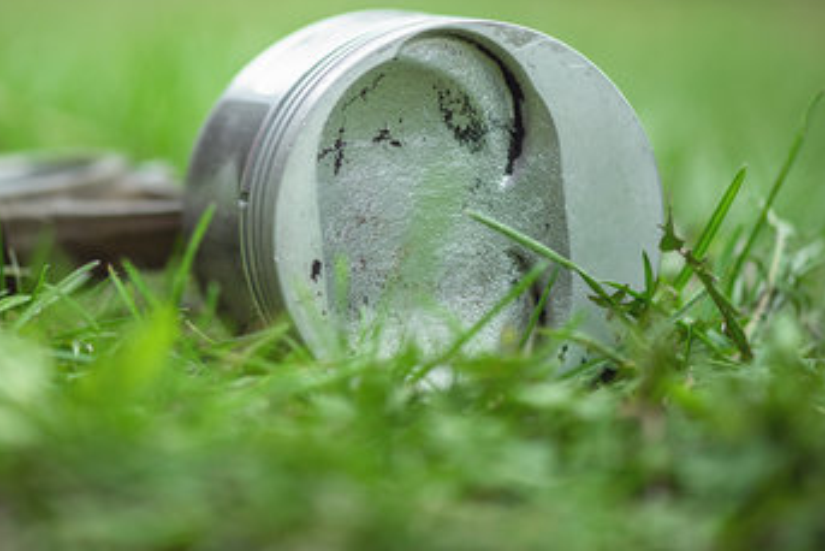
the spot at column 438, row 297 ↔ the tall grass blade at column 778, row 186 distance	0.09 metres
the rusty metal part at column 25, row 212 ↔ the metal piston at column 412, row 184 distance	0.11 metres
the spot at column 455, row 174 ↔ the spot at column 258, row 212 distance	0.05 metres
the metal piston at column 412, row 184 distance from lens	0.43 metres
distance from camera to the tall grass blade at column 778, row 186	0.43 metres
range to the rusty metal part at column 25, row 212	0.48 metres
